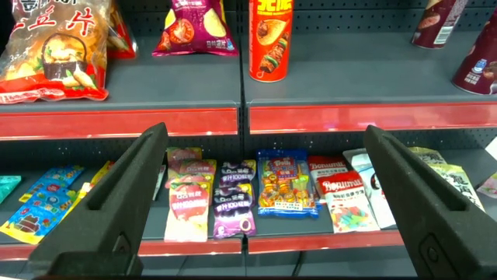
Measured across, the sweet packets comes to 0.15 metres.
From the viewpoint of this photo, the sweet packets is 0.73 metres away.
